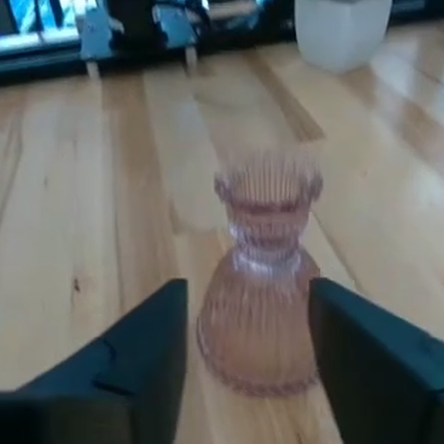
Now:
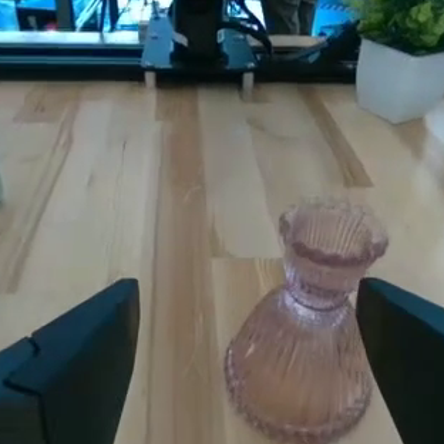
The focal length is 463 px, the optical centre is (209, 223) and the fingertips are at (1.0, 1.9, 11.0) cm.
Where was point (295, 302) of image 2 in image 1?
[249, 260]
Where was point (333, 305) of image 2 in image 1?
[285, 254]
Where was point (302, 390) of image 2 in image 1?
[270, 344]
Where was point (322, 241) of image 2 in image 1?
[260, 193]
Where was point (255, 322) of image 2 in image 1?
[216, 288]
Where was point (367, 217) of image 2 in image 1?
[301, 160]
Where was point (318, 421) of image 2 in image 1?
[291, 371]
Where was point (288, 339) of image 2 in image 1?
[247, 297]
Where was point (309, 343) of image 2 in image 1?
[270, 296]
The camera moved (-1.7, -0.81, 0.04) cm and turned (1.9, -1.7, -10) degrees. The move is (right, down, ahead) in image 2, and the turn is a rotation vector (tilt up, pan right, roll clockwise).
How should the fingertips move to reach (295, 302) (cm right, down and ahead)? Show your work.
Same point in image 1: (249, 260)
Lens distortion: small
Without the rotation = (249, 260) rotated by (-1.9, 1.7, 10) degrees = (255, 283)
Shift in x = 255 - 295 = -40 px
Pixels from centre = 255 - 209 = 46 px
Depth = (focal length * move right - pixels from centre * move ahead) / shift = (463 * (-1.7) - 46 * 0.04) / (-40) = (-787.1 - 1.84) / (-40) = -788.94 / (-40) = 19.7 cm
Right of the camera = (x - centre x) * depth / focal length = (295 - 209) * 19.7 / 463 = 3.7 cm
Down from the camera = (y - centre y) * depth / focal length = (302 - 223) * 19.7 / 463 = 3.4 cm
Offset = (right, down, depth) - fingertips = (3.7, 3.4, 19.7) - (1.0, 1.9, 11.0) = (2.7, 1.5, 8.7) cm
Between the fingers? no
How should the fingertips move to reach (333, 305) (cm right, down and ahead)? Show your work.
Same point in image 1: (285, 254)
Lens distortion: small
Without the rotation = (285, 254) rotated by (-1.9, 1.7, 10) degrees = (291, 284)
Shift in x = 291 - 333 = -42 px
Pixels from centre = 291 - 209 = 82 px
Depth = (focal length * move right - pixels from centre * move ahead) / shift = (463 * (-1.7) - 82 * 0.04) / (-42) = (-787.1 - 3.28) / (-42) = -790.38 / (-42) = 18.8 cm
Right of the camera = (x - centre x) * depth / focal length = (333 - 209) * 18.8 / 463 = 5.0 cm
Down from the camera = (y - centre y) * depth / focal length = (305 - 223) * 18.8 / 463 = 3.3 cm
Offset = (right, down, depth) - fingertips = (5.0, 3.3, 18.8) - (1.0, 1.9, 11.0) = (4.0, 1.4, 7.8) cm
Between the fingers? no
